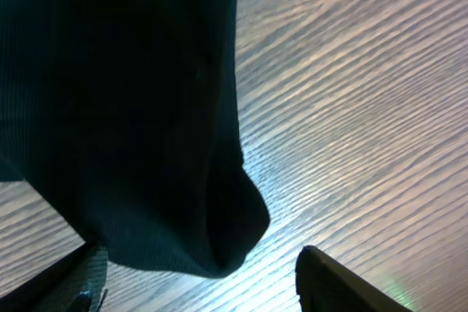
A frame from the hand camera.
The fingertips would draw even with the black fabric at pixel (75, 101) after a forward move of 1.1 cm.
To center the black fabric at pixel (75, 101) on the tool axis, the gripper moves 3.6 cm left and 4.9 cm up.
